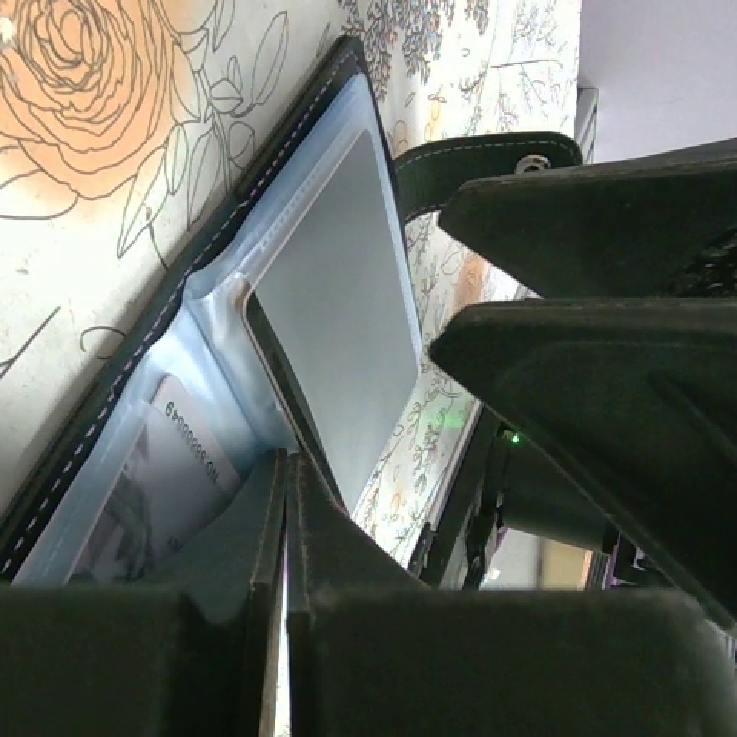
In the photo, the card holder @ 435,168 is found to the right of the gripper.
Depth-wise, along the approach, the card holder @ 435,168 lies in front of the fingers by 7.8 centimetres.
